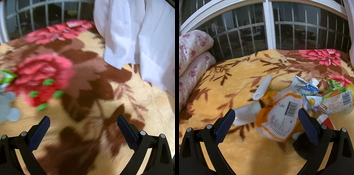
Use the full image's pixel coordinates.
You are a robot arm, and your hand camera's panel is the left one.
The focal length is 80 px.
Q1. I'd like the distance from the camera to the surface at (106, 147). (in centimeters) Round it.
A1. Roughly 10cm.

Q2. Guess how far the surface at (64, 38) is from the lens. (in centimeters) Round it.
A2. It's roughly 30cm from the lens.

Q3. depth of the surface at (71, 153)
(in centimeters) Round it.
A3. That's 8cm.

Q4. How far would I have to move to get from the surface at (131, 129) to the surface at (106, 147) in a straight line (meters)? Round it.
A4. I'd say 0.05m.

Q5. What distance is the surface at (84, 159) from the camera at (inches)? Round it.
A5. About 3in from the camera.

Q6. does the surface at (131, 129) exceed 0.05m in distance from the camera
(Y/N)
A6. Y

